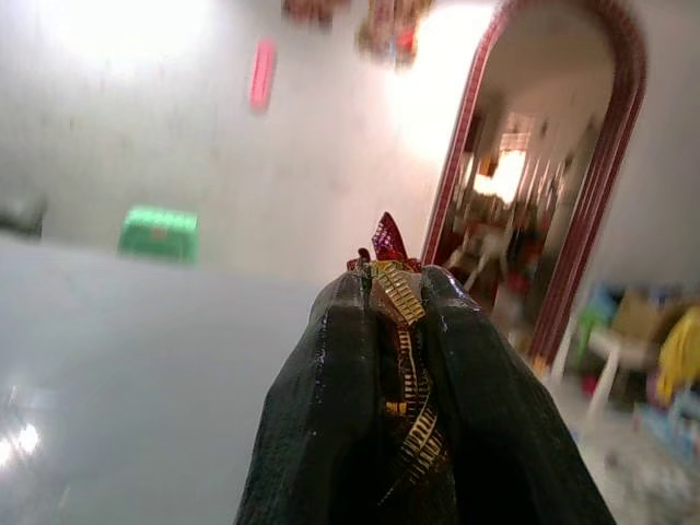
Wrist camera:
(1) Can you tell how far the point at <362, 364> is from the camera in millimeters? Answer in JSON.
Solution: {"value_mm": 62}
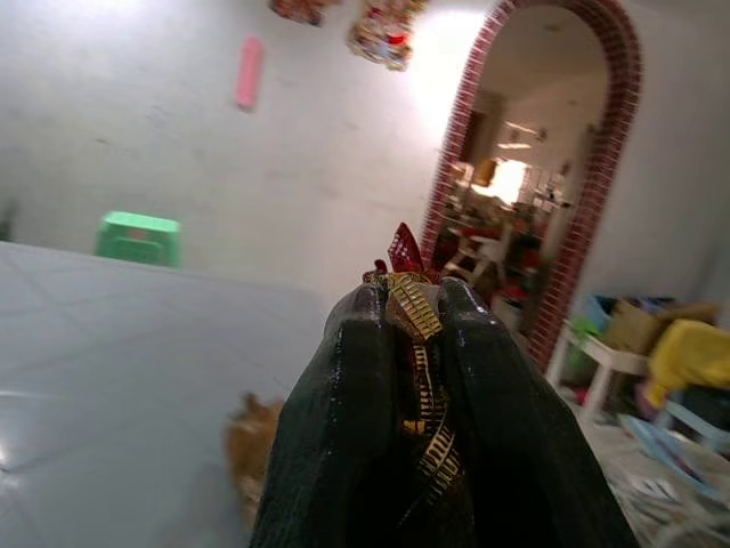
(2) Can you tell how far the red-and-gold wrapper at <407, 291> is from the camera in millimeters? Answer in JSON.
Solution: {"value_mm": 82}
